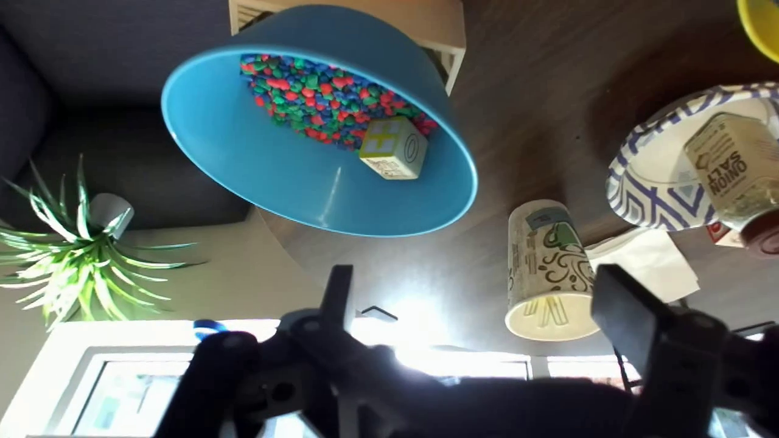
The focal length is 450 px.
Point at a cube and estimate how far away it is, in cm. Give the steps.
Position in the image: (392, 149)
Edge pixels: (364, 136), (424, 159)
Span in pixels = √((424 - 364)² + (159 - 136)²) = 64 px
Actual span ≈ 4.2 cm
Depth = focal length × actual span / span in pixels = 450 × 4.2 / 64 = 29.5 cm
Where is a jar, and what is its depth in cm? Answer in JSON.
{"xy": [736, 164], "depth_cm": 31.9}
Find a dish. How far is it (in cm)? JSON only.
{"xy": [648, 188], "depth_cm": 39.8}
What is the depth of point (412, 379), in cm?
8.8
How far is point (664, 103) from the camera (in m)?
0.345
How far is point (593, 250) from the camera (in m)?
0.487
